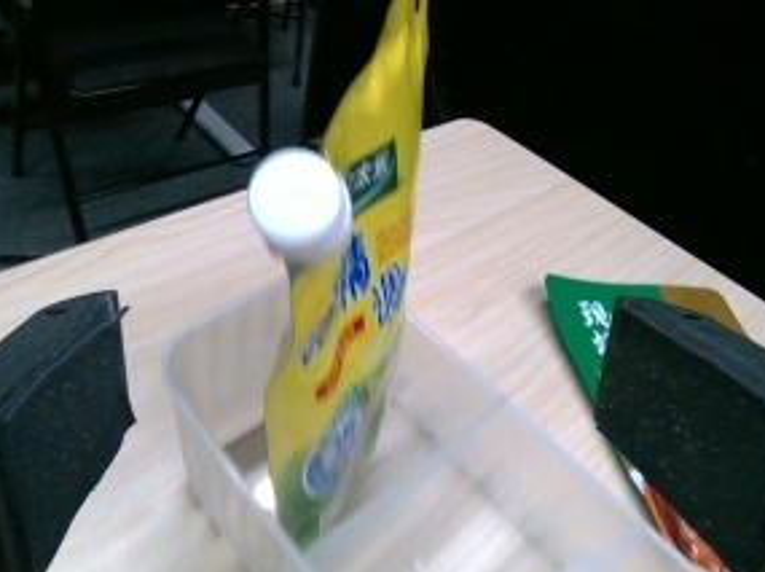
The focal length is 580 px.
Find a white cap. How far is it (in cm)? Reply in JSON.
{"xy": [296, 189], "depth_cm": 11.2}
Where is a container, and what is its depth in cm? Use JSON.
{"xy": [481, 549], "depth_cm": 28.4}
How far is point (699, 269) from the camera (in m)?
0.474
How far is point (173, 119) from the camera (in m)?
1.634
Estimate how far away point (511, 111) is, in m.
1.253
